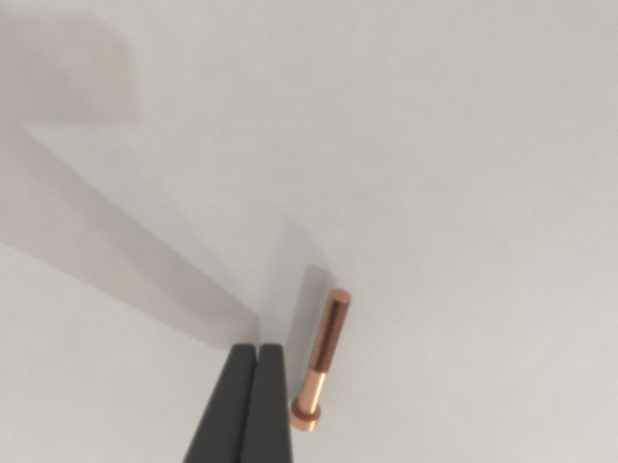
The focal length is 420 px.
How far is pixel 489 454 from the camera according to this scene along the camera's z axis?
0.388 ft

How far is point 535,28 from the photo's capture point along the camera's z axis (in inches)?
2.89

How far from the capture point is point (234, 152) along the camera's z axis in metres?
0.082

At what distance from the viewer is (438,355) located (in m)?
0.103

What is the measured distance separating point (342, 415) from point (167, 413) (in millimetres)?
45

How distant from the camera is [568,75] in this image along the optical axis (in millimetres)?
77

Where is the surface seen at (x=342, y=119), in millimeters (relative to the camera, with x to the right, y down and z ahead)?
(6, -21, 79)

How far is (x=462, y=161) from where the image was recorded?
0.273ft

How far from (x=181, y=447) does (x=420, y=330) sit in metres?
0.072

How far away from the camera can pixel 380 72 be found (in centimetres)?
7.6

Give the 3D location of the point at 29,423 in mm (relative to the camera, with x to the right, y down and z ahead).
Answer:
(-73, 50, 111)

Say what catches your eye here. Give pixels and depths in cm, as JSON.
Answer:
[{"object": "bolt", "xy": [320, 362], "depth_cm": 9.6}]

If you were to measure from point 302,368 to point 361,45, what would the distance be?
7.4 centimetres

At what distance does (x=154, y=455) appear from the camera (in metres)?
0.116
